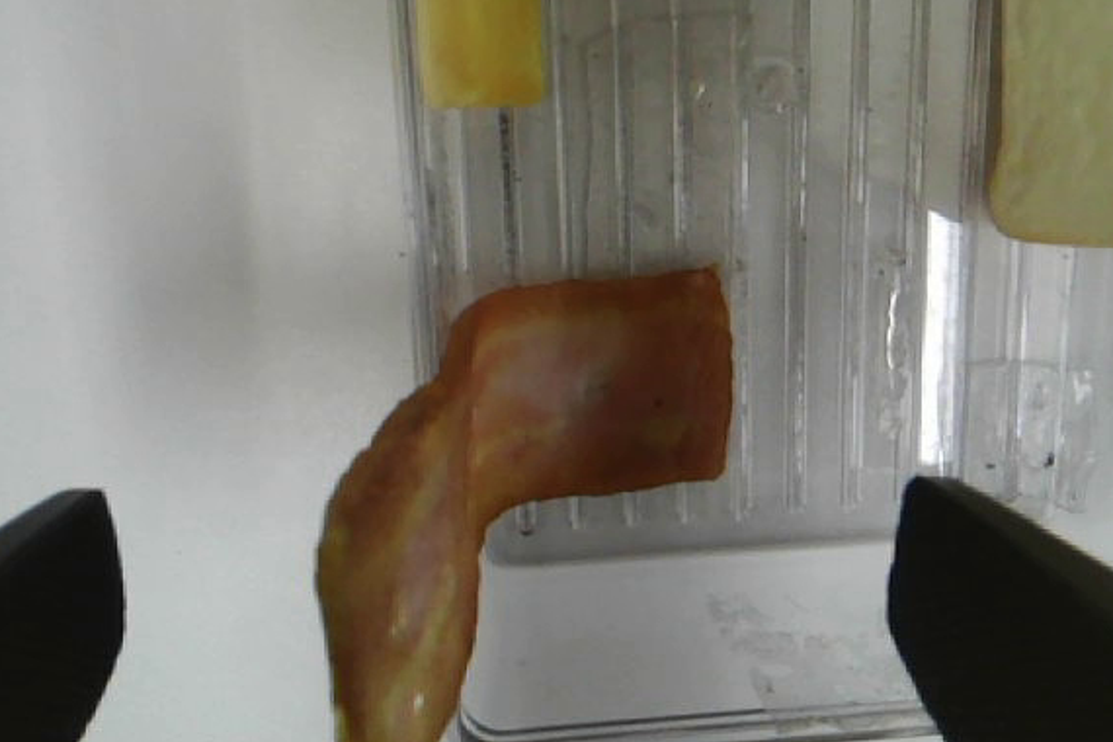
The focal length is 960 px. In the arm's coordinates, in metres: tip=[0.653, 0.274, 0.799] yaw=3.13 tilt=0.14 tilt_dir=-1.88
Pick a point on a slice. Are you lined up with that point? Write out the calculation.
Slice: at (1063, 176)
Going straight down, the gripper lands at: (487, 405)
Gap right in the image ≈ 0.095 m
Gap up in the image ≈ 0.043 m
Image right, in the arm's axes = (cos(yaw), sin(yaw)) = (cos(3.13), sin(3.13)) = (-1.000, 0.012)
Image up, in the arm's axes = (-sin(yaw), cos(yaw)) = (-0.012, -1.000)
Move = gap right · image right + gap up · image up = 0.095 · (-1.000, 0.012) + 0.043 · (-0.012, -1.000) = (-0.096, -0.042) m
Target = tip + move = (0.653, 0.274) + (-0.096, -0.042) = (0.557, 0.232) m
Distance to move = √((-0.096)² + (-0.042)²) = 0.105 m
Lined up (within 0.02 m)? 0.105 ≥ 0.02, so no
